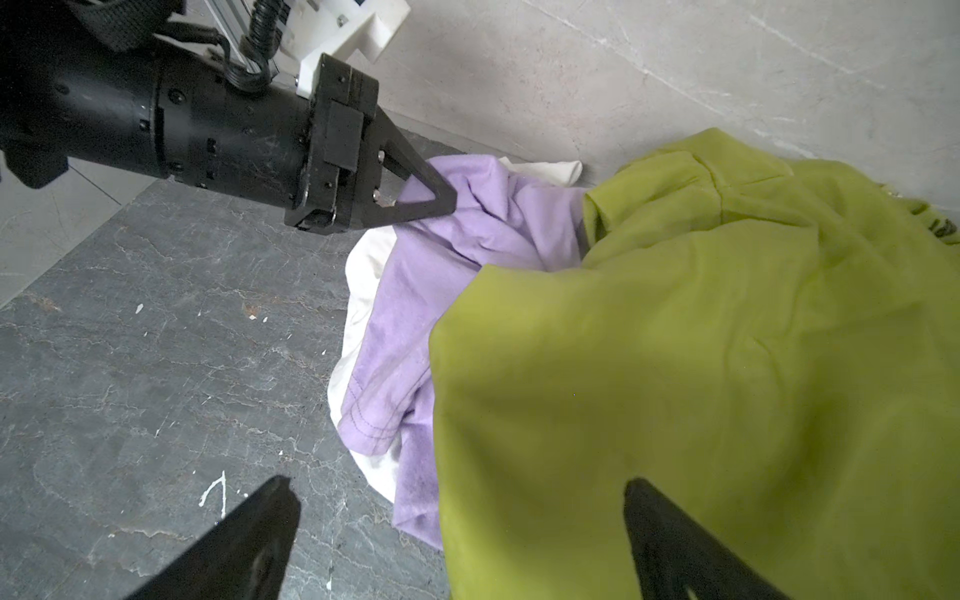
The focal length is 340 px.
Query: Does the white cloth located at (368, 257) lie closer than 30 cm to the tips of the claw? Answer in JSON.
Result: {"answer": true}
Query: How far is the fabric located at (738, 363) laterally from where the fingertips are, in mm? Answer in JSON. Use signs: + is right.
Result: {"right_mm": 146}
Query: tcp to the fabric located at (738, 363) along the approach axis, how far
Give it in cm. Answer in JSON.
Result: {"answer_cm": 7.8}
